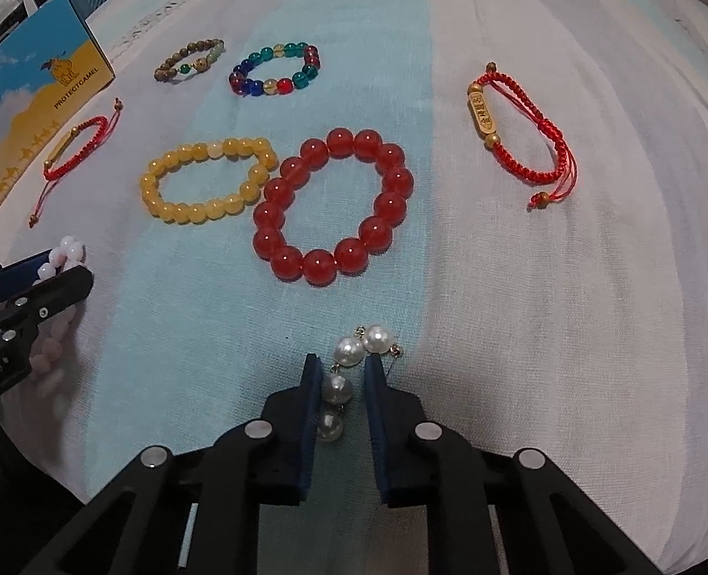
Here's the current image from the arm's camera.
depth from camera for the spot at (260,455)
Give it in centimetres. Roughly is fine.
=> 7 centimetres
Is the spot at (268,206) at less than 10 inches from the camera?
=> Yes
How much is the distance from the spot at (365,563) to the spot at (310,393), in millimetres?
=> 73 millimetres
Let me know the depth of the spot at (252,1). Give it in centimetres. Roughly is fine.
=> 26 centimetres
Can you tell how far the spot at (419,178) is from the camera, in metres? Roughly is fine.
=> 0.14 metres
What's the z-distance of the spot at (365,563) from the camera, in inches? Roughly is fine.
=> 4 inches
